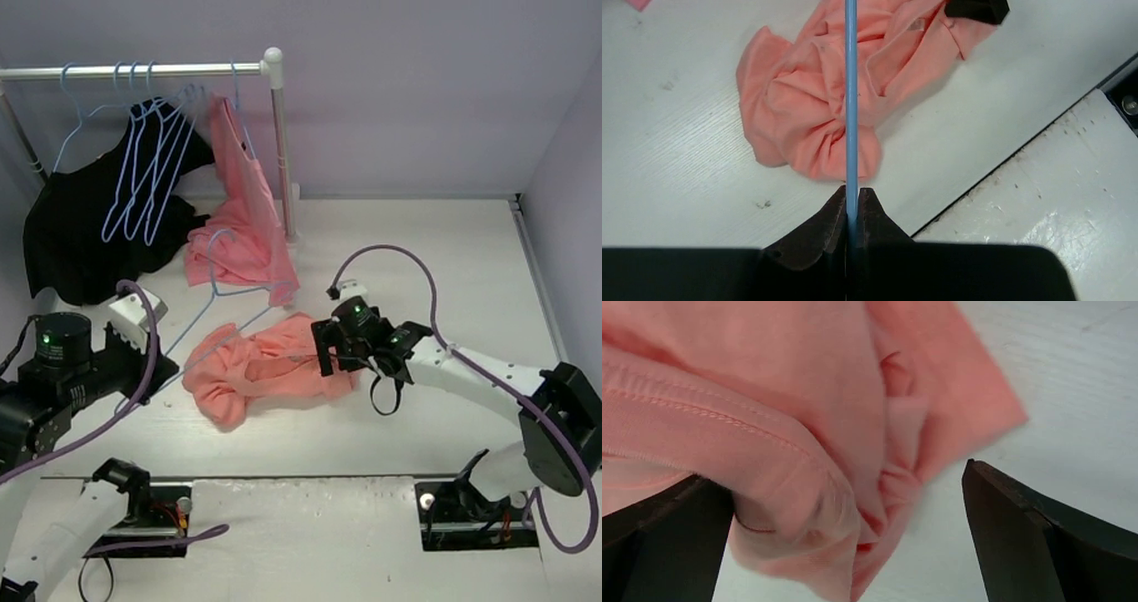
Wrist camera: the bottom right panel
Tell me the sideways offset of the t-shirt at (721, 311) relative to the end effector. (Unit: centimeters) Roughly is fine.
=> 4 left
